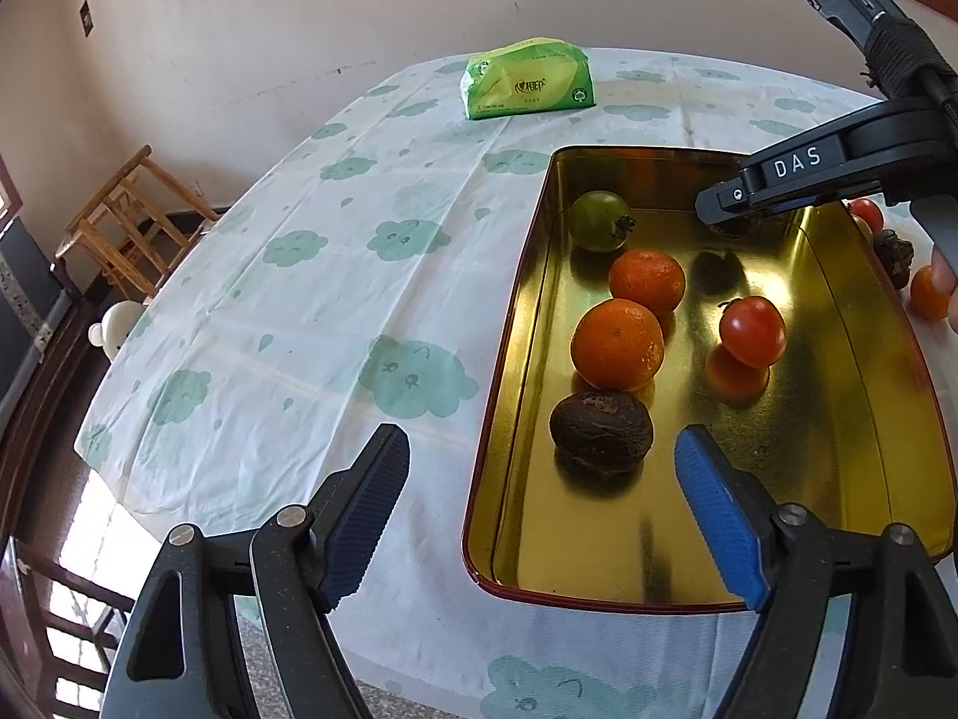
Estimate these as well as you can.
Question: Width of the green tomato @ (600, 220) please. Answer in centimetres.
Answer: Approx. 3.6 cm.

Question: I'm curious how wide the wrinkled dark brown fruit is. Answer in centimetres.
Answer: Approx. 3.9 cm.

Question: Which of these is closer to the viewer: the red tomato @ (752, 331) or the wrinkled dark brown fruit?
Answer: The wrinkled dark brown fruit.

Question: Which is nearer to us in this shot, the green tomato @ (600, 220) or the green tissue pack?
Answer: The green tomato.

